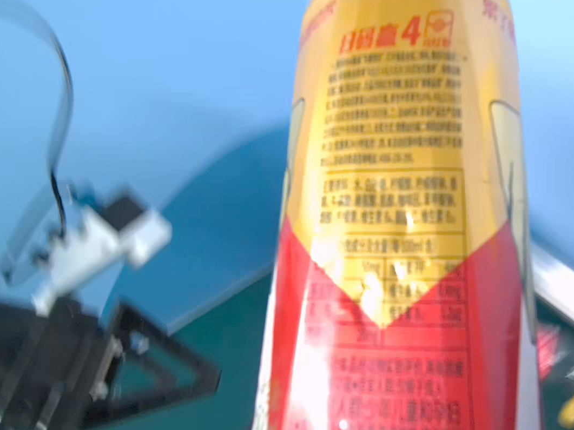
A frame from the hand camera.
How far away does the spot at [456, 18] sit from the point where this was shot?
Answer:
0.073m
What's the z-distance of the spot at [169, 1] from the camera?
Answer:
0.473m
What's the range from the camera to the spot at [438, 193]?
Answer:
0.061m
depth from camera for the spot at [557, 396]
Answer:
0.371m
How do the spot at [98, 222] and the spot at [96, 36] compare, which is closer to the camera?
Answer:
The spot at [98, 222]
